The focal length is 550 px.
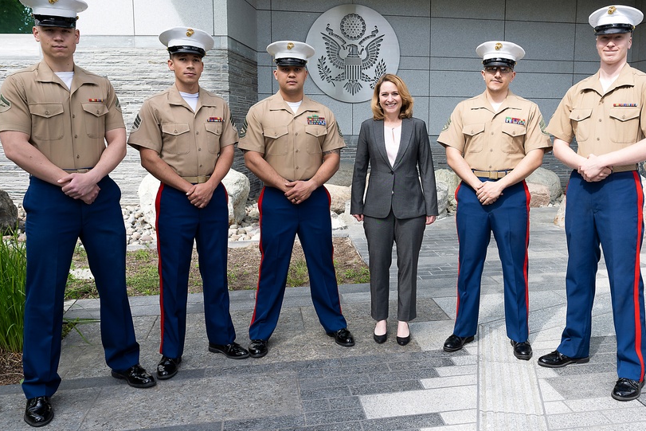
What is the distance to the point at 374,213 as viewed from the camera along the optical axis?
3727mm

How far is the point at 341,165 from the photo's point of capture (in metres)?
10.9

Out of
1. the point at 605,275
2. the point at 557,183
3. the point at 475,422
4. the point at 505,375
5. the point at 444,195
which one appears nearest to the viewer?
the point at 475,422

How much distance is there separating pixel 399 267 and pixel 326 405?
1206 mm

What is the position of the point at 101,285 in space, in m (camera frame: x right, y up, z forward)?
(-1.29, -0.41, 3.25)

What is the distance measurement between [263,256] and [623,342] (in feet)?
7.49

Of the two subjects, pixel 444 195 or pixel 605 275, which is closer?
pixel 605 275

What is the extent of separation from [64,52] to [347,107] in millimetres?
8758

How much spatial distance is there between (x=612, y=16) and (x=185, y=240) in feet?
9.38

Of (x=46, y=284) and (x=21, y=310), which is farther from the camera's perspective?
(x=21, y=310)

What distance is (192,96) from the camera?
3539 mm

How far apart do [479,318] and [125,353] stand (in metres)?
2.58

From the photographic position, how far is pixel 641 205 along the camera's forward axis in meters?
3.12

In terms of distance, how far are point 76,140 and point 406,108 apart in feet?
6.87

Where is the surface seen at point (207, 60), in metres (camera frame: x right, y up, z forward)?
(-1.93, 2.59, 9.17)

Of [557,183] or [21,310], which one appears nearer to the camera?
[21,310]

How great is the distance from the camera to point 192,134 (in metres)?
3.47

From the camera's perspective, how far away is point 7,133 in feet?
9.37

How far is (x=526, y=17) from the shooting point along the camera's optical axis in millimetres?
11797

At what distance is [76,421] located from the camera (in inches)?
115

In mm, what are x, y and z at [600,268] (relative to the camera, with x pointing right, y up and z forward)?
(2897, -556, 5628)

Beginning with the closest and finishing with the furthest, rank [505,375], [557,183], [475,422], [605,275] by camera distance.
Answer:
1. [475,422]
2. [505,375]
3. [605,275]
4. [557,183]

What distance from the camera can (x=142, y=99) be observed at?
9.44 meters
